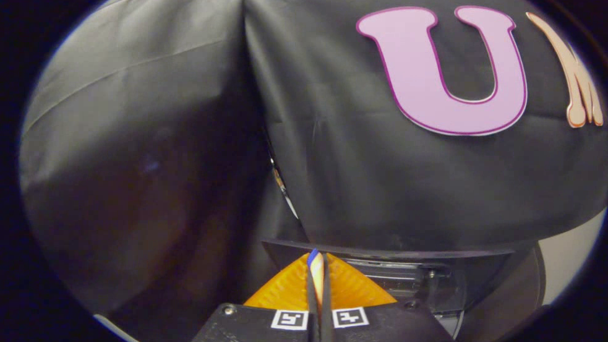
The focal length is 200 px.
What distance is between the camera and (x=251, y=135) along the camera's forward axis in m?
0.367

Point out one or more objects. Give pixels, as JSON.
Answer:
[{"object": "small square marker", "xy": [289, 319]}]

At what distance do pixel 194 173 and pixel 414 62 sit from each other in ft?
1.386

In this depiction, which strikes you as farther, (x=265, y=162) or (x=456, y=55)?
(x=265, y=162)

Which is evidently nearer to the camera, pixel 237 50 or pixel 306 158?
pixel 237 50

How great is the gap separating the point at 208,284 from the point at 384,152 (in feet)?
1.543

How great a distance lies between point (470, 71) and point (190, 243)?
0.583m

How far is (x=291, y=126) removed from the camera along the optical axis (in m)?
0.382

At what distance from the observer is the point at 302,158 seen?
414mm

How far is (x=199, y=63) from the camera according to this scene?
0.259 m

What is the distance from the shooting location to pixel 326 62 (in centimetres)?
34.4

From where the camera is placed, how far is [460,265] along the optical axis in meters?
0.160

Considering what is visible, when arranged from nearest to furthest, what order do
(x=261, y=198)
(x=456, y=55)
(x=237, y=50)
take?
1. (x=456, y=55)
2. (x=237, y=50)
3. (x=261, y=198)

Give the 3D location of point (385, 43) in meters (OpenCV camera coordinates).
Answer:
(0.137, -0.261, 0.268)

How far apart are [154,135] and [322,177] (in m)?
0.345

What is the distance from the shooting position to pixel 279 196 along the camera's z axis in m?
0.443

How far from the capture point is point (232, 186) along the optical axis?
348mm

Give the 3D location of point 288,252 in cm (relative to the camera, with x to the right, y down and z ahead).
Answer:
(-2.5, 13.8, 27.7)
